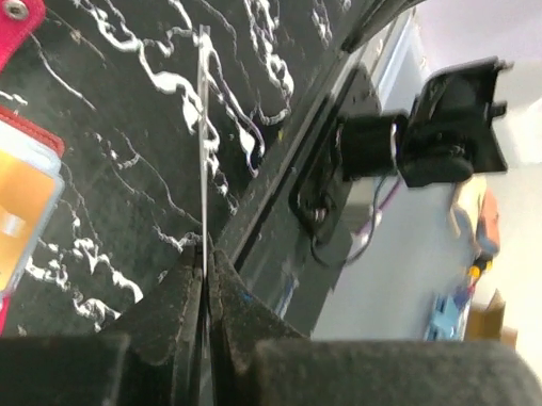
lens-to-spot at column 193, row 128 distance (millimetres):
306
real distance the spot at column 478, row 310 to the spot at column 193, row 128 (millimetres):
2224
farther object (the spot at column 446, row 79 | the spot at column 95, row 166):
spot at column 446, row 79
